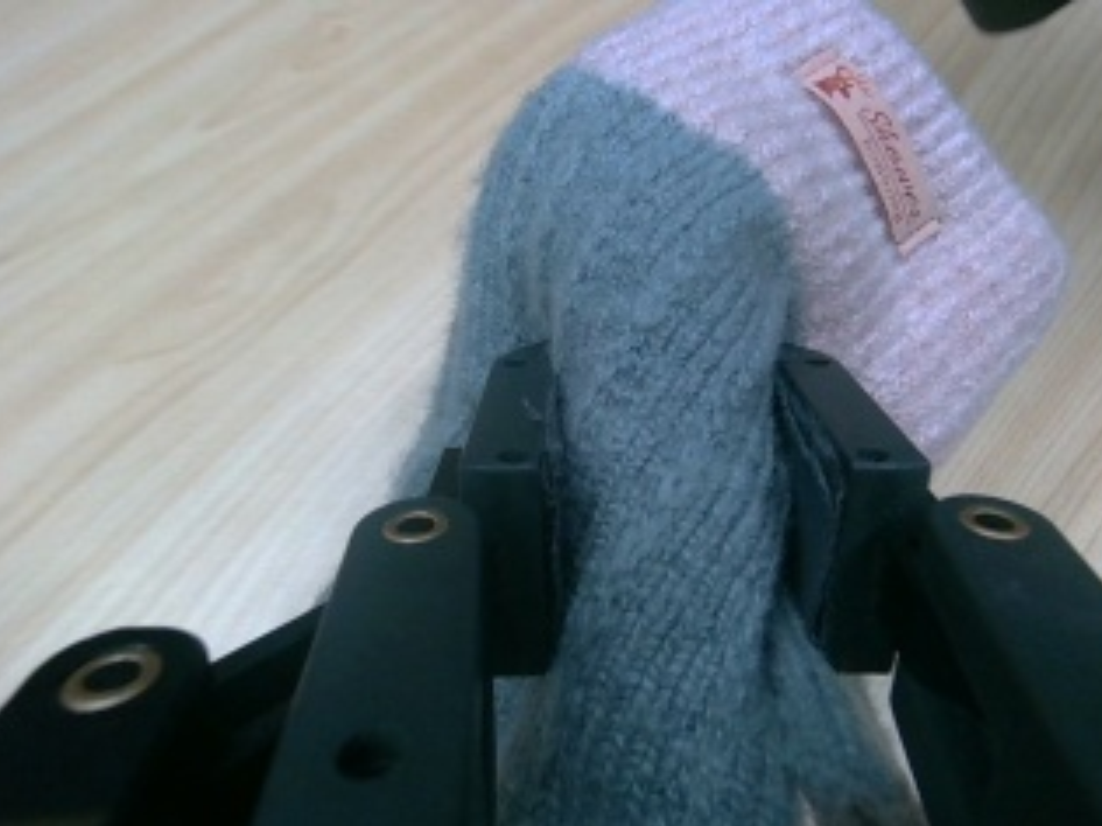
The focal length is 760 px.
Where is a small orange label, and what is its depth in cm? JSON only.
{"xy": [837, 82], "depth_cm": 9.9}
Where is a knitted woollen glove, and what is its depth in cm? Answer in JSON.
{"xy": [683, 246], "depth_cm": 8.9}
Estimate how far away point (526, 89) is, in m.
0.26
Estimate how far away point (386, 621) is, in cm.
5.9
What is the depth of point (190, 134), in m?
0.25
